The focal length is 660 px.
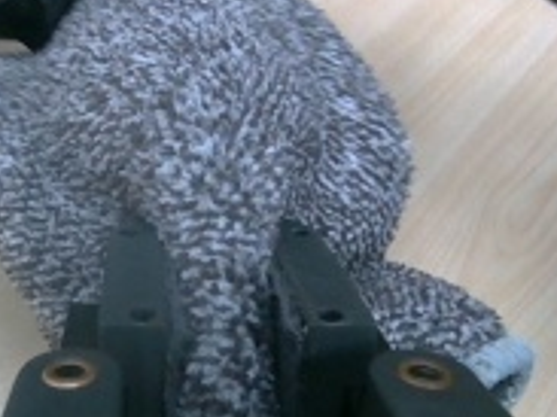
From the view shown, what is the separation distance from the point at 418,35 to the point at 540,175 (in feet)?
0.264

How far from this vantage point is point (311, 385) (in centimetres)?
7.5

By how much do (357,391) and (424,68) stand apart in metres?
0.250

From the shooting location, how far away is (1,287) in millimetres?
185

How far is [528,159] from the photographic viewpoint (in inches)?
11.76

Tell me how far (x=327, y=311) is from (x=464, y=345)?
0.061 metres

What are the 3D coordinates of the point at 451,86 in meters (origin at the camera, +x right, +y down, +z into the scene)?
(0.072, -0.052, 0.306)

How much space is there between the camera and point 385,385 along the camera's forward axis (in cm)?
7.1

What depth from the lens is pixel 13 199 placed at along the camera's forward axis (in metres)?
0.104

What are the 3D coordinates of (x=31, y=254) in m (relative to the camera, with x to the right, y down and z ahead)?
(-0.040, 0.007, 0.101)

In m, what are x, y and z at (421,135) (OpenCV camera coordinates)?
(0.056, -0.029, 0.283)

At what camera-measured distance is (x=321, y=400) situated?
0.076 metres

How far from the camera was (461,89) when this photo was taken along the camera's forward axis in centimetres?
30.8

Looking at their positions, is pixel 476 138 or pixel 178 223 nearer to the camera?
pixel 178 223

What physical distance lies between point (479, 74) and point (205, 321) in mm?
263

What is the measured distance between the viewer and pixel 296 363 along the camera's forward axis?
0.075 meters

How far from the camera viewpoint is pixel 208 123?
0.317ft

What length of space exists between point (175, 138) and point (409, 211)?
177mm

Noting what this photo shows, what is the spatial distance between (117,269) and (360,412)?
0.033 metres
